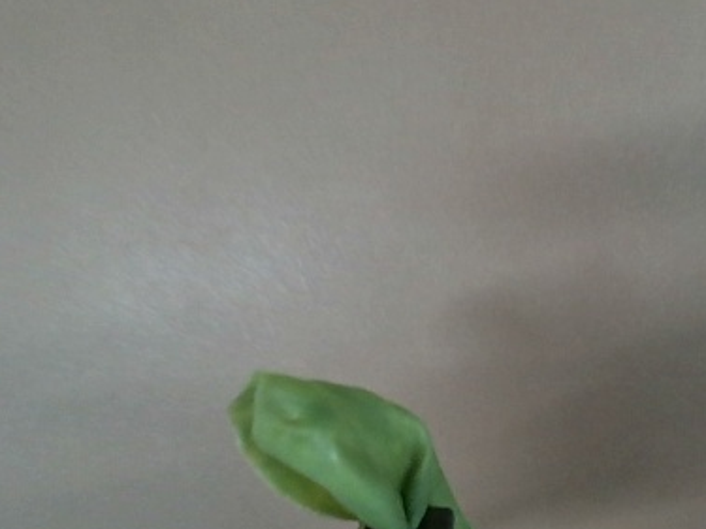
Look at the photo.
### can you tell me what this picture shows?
a crumpled, slightly shiny green thing pokes in from the bottom edge in front of a plain greyish-beige surface with some soft shadows.

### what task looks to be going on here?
not clear from this view

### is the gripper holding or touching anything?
can't tell for sure, maybe something green and floppy

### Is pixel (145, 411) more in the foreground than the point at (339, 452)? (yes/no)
No.

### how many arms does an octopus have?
eight

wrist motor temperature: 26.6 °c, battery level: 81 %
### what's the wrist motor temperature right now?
26.6 °c

